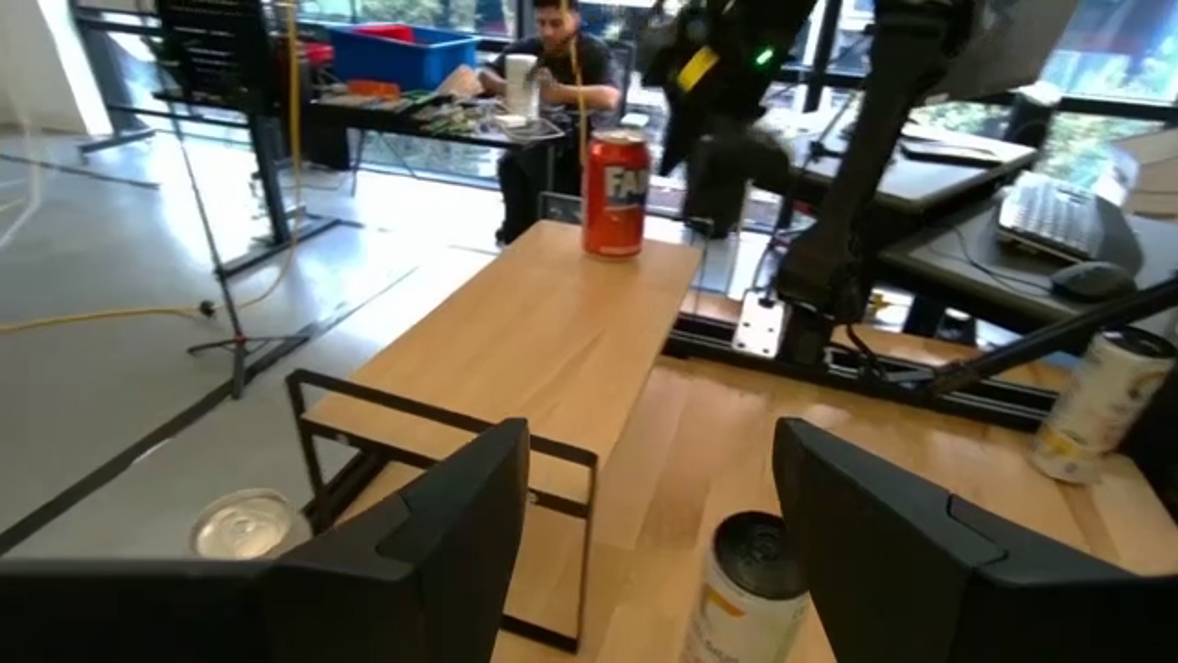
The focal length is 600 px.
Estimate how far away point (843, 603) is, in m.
0.081
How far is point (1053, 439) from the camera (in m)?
0.581
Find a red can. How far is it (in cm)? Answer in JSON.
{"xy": [615, 183], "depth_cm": 56.6}
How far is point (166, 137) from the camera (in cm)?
419.7
